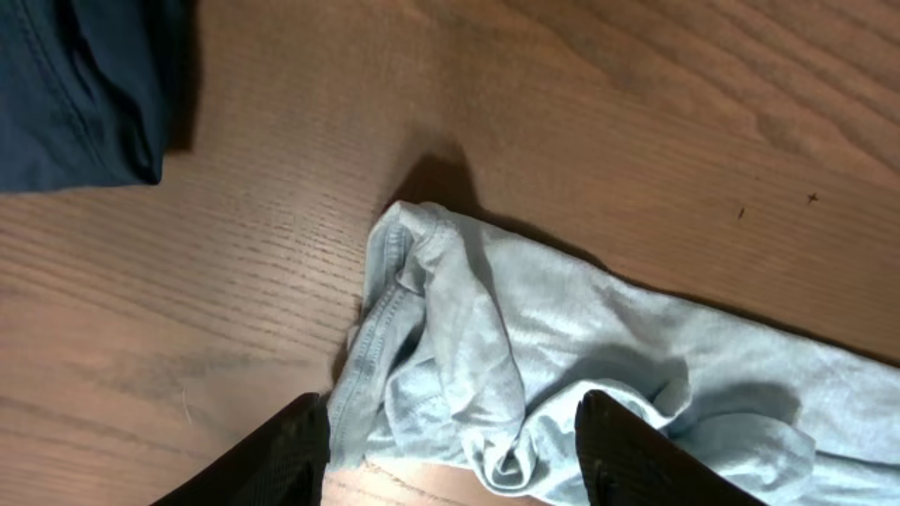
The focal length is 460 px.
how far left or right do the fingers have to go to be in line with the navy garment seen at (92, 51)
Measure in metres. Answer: 0.132 m left
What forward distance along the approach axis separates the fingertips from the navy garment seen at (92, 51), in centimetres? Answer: roughly 11.1 cm
